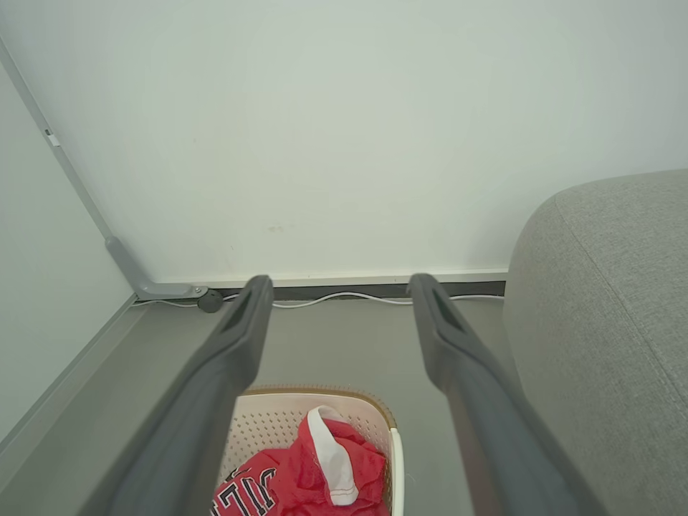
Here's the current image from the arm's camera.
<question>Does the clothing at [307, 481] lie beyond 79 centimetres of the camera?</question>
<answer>No.</answer>
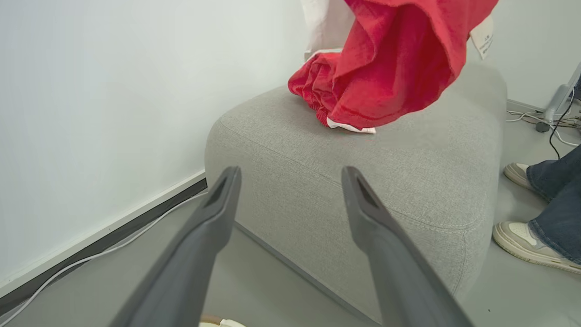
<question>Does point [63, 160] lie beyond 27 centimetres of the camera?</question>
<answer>Yes.</answer>
